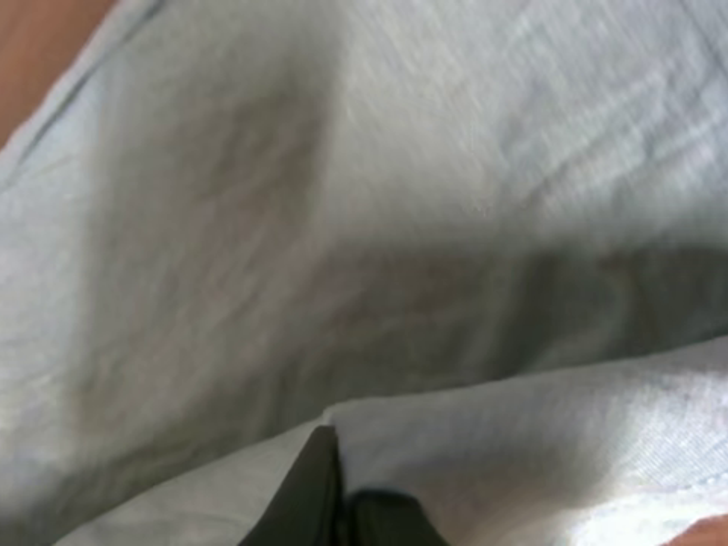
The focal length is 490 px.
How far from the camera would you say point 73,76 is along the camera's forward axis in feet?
0.999

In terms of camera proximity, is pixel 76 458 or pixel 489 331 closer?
pixel 489 331

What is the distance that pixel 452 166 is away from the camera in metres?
0.191

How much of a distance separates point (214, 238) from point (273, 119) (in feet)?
0.224

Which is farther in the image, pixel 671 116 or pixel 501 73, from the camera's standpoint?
pixel 501 73

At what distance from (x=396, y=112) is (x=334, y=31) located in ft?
0.162

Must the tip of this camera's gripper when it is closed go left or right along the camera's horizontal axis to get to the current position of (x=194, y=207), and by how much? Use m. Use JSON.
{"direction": "left", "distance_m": 0.086}

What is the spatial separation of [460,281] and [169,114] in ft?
0.606

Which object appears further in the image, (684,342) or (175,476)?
(175,476)

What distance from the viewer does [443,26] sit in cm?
19.0

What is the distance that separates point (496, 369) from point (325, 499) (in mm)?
132

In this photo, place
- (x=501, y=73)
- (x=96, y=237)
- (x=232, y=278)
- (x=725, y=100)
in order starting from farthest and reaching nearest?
(x=96, y=237)
(x=232, y=278)
(x=501, y=73)
(x=725, y=100)

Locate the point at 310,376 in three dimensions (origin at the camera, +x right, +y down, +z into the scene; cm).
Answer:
(-2.5, 4.8, 22.6)

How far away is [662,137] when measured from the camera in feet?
0.521

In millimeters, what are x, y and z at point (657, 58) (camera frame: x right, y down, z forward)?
(93, -68, 158)

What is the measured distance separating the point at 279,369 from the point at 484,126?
0.141 metres

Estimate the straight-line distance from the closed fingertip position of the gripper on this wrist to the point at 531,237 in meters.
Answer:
0.115

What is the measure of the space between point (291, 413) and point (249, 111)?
0.147 meters

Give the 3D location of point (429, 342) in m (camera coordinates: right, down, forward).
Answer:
(0.026, 0.027, 0.197)

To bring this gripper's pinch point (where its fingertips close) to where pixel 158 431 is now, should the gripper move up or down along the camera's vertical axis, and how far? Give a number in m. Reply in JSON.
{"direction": "down", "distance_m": 0.057}

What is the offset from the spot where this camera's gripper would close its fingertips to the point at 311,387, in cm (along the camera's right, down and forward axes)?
(-2.0, 1.8, 13.0)

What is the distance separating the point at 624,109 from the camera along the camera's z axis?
0.536 ft

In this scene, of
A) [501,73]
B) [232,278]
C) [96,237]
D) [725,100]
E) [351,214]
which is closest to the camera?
[725,100]

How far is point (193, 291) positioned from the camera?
10.23 inches

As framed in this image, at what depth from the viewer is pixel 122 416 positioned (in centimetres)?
29.4

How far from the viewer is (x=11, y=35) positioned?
1.111ft

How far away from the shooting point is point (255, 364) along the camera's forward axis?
9.50 inches
